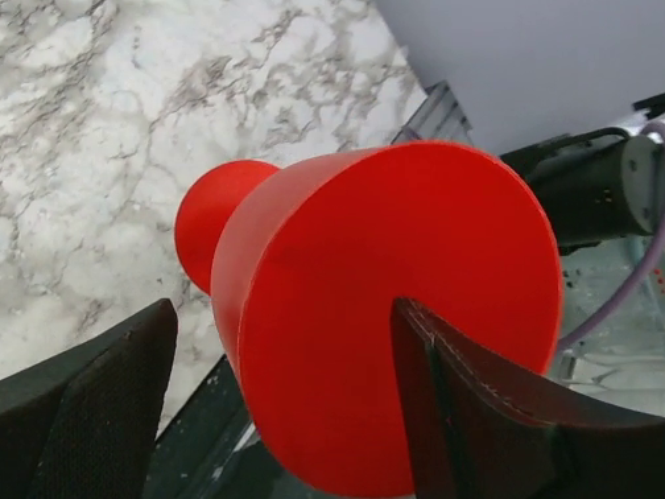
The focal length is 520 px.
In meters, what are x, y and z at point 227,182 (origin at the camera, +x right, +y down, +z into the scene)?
(-0.052, -0.033, 0.256)

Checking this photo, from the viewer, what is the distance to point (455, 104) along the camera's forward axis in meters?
0.83

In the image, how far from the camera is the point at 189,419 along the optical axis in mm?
439

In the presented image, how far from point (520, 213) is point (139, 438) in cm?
11.2

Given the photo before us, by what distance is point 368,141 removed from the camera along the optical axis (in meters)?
0.68

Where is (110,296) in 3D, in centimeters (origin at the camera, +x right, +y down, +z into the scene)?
(-17.9, 3.8, 40.8)

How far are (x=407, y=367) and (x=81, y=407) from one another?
7.5cm

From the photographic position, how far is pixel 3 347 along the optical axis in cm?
34.9

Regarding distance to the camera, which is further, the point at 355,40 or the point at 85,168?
the point at 355,40

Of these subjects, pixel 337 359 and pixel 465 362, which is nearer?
pixel 465 362

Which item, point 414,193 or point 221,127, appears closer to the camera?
point 414,193

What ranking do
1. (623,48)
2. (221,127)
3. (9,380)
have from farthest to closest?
1. (623,48)
2. (221,127)
3. (9,380)

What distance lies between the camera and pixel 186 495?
0.43 metres

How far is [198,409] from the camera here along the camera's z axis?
447mm

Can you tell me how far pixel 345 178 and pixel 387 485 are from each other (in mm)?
82

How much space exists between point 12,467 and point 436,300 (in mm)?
120

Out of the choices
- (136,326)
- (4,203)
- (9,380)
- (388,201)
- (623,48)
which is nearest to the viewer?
(9,380)

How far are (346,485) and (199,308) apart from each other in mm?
354

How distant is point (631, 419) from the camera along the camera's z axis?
0.07 metres

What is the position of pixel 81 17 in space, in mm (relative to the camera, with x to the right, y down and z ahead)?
(-214, -197, 424)

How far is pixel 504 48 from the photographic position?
739mm

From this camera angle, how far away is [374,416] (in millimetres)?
145

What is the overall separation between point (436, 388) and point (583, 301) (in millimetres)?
856
